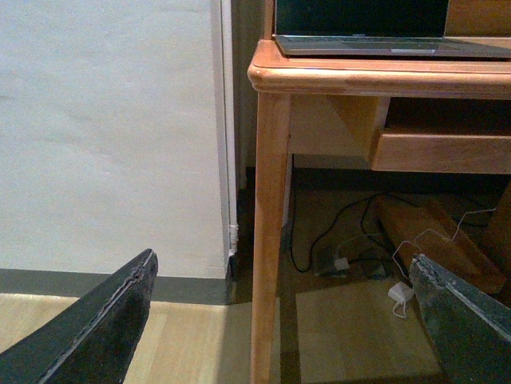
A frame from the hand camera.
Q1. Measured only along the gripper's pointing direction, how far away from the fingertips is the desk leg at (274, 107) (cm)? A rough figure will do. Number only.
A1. 28

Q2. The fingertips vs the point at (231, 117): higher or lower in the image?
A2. lower

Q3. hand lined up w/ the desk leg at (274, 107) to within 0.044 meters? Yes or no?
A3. yes

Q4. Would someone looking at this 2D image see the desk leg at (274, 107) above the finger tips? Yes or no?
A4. yes

